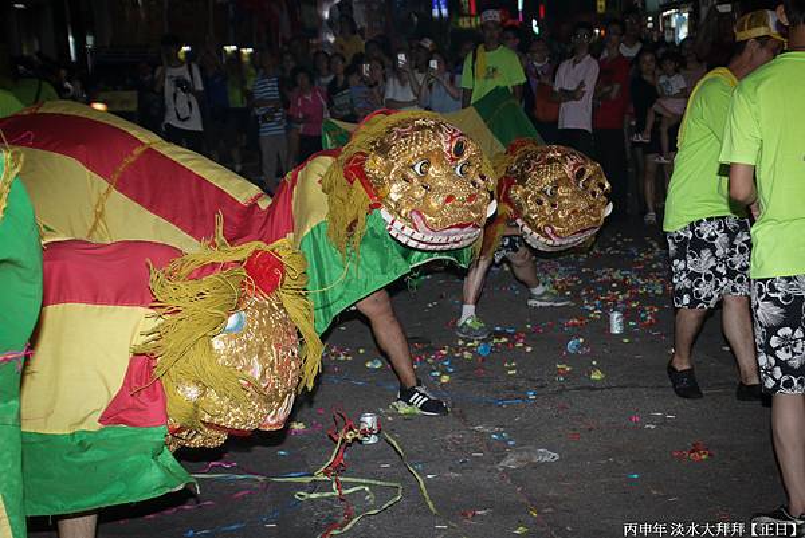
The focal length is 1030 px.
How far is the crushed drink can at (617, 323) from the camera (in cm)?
667.2
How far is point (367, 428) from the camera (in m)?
4.871
